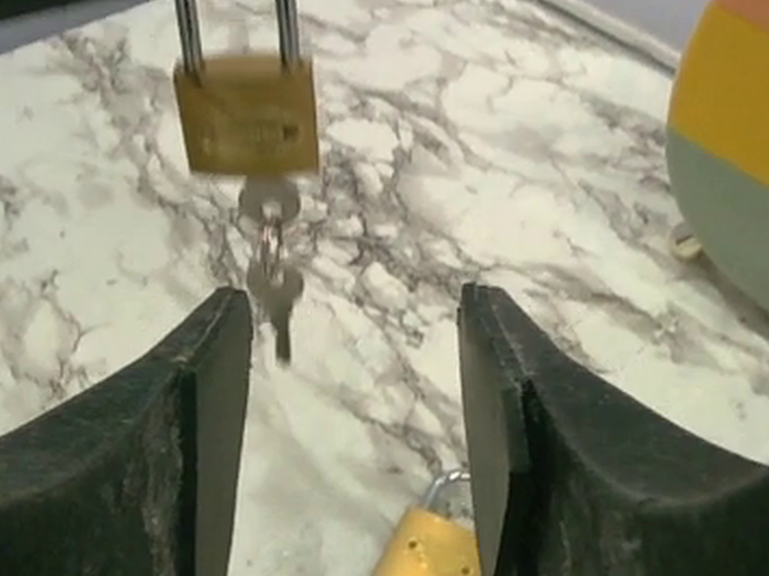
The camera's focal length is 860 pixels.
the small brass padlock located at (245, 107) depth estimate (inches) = 7.4
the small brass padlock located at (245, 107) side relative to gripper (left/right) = left
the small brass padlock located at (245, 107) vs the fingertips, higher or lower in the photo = higher
